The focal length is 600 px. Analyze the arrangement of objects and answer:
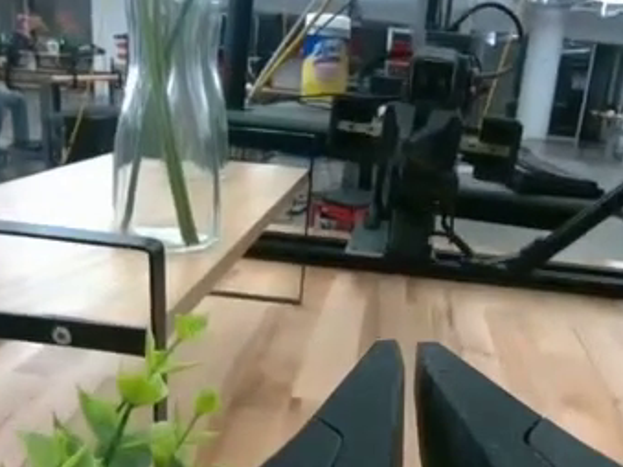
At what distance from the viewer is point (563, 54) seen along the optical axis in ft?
11.508

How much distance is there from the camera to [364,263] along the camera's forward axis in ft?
2.626

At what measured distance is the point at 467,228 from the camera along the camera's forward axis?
1.042m

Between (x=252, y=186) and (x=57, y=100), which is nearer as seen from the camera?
(x=252, y=186)

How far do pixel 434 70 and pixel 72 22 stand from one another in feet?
12.592

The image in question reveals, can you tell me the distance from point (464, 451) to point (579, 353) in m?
0.599

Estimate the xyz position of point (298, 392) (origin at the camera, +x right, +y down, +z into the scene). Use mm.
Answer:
(-10, 130, 482)

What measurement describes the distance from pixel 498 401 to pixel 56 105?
161.77 inches

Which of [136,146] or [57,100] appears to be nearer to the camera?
[136,146]

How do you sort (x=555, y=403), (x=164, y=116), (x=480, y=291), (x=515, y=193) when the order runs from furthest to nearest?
(x=515, y=193)
(x=480, y=291)
(x=555, y=403)
(x=164, y=116)

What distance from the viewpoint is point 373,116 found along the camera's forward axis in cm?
62.7

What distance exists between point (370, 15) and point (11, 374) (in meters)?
1.139

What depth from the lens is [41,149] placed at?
3.790 m

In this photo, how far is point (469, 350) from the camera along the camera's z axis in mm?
591

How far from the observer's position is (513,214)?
1.058m

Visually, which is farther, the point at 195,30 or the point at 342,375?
the point at 342,375

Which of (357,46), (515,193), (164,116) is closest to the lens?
(164,116)

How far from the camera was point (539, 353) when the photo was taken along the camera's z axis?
59.3 cm

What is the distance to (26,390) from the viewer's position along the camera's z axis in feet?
1.515

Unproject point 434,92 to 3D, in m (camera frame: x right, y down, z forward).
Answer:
(0.125, -0.141, 0.599)

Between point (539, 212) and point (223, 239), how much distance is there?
824 millimetres

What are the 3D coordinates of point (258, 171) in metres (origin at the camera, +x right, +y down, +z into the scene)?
(-0.052, -0.061, 0.603)

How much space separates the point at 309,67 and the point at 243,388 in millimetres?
1109
